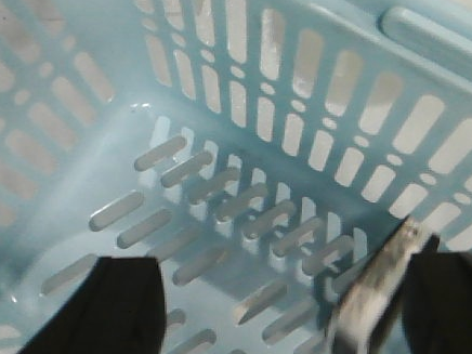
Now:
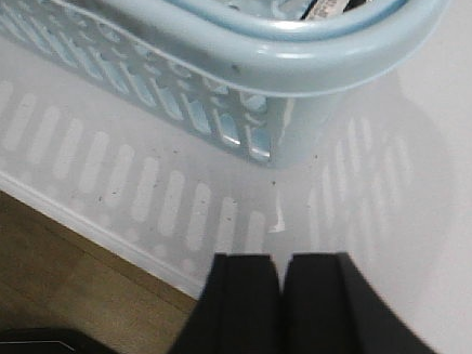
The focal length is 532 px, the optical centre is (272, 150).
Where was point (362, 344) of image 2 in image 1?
on the gripper
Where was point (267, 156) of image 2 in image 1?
out of view
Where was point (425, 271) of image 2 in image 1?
out of view
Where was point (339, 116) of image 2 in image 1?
out of view
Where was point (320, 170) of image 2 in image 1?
out of view
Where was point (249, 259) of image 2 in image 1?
on the gripper
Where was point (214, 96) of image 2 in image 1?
out of view
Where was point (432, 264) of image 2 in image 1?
out of view
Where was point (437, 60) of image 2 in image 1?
out of view
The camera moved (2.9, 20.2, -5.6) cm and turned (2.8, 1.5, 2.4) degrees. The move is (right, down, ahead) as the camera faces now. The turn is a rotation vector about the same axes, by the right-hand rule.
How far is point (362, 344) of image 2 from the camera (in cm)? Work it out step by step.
In image 1: it moves with the camera, so can't triangulate
Depth ≈ 7.9 cm
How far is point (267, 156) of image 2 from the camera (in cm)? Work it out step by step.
In image 1: out of view, so can't triangulate
Depth ≈ 32.7 cm
